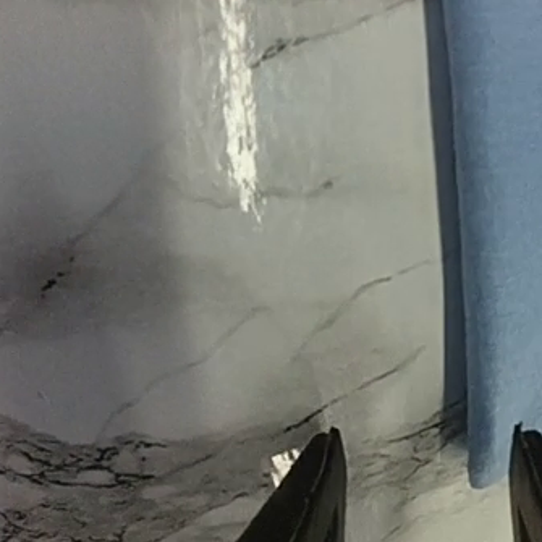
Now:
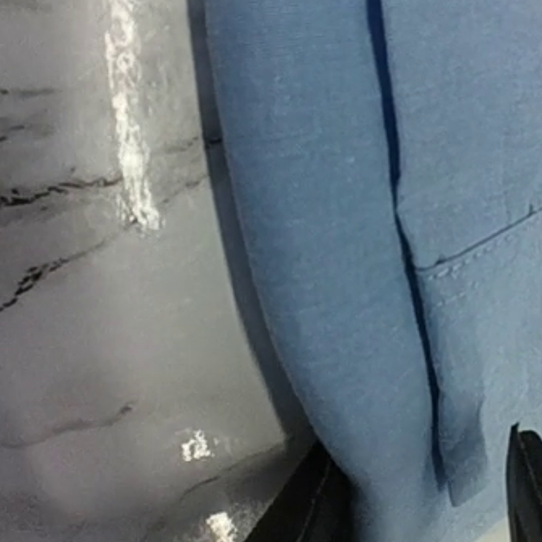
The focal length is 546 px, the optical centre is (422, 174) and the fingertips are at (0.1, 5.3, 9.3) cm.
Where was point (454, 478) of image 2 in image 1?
out of view
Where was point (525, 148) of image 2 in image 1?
out of view
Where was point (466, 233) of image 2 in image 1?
out of view
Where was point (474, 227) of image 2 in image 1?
out of view
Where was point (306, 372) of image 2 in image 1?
[485, 144]
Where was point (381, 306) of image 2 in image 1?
out of view
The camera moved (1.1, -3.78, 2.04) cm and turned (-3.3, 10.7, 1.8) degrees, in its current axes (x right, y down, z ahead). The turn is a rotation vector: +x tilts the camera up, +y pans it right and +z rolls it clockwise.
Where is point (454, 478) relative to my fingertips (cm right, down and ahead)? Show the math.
Same point in image 1: out of view, so can't triangulate
Estimated depth ≈ 9.9 cm
Right of the camera ≈ 0.6 cm
Down from the camera ≈ 6.1 cm
From the fingertips = (right, down, depth) - fingertips = (0.6, 6.1, 9.9) - (0.1, 5.3, 9.3) = (0.5, 0.8, 0.6) cm
Between the fingers? maybe
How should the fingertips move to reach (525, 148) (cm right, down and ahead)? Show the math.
Same point in image 1: out of view, so can't triangulate
Estimated depth ≈ 9.6 cm
Right of the camera = (x - centre x) × depth / focal length = (525 - 422) × 9.6 / 546 = 1.8 cm
Down from the camera = (y - centre y) × depth / focal length = (148 - 174) × 9.6 / 546 = -0.5 cm
From the fingertips = (right, down, depth) - fingertips = (1.8, -0.5, 9.6) - (0.1, 5.3, 9.3) = (1.7, -5.8, 0.3) cm
Between the fingers? no
